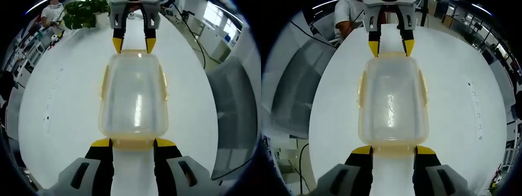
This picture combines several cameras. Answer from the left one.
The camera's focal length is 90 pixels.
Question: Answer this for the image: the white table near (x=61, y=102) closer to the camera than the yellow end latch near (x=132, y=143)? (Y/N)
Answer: N

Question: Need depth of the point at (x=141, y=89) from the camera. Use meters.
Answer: 0.196 m

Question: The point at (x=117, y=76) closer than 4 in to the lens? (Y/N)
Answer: N

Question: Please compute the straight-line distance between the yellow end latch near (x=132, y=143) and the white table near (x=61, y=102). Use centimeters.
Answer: 25.9 cm

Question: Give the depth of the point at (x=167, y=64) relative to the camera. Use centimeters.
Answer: 25.7 cm

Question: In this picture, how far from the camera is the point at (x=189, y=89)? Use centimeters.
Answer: 22.2 cm

